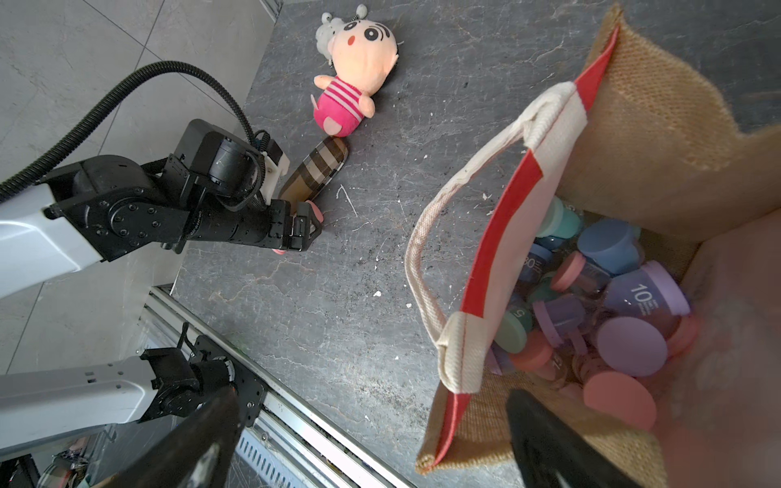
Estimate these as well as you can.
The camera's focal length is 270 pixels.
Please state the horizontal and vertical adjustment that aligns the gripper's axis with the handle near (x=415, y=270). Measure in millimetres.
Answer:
Move the gripper 29 mm to the right and 33 mm down.
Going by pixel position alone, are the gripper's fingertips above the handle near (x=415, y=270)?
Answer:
No.
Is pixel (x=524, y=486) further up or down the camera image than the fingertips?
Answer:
Pixel (x=524, y=486) is further down in the camera image.
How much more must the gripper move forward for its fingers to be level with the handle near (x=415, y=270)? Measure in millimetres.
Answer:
Estimated 134 mm.
